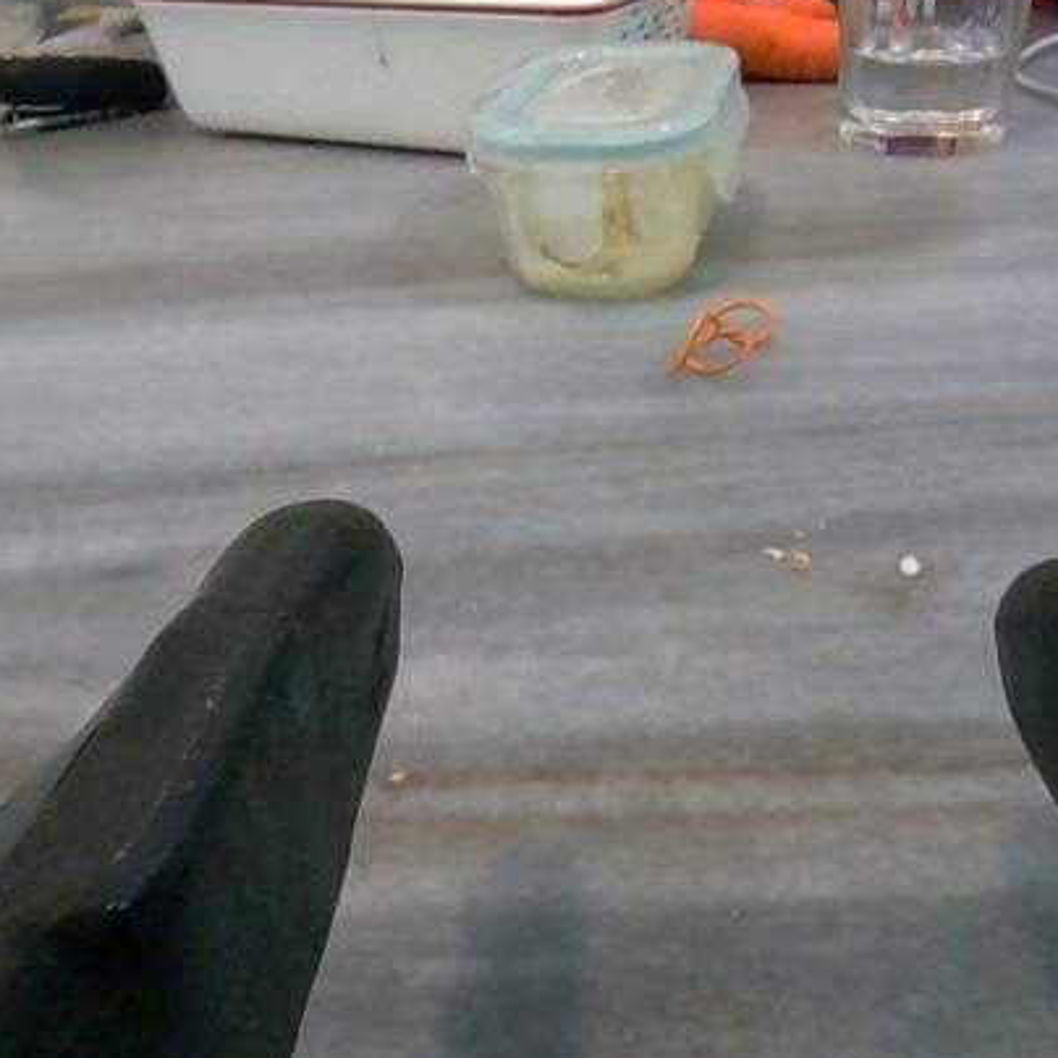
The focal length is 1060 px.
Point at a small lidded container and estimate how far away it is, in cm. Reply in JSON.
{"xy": [606, 161], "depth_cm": 24.8}
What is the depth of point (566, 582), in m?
0.18
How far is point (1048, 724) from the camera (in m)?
0.10
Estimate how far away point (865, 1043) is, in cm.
11.7
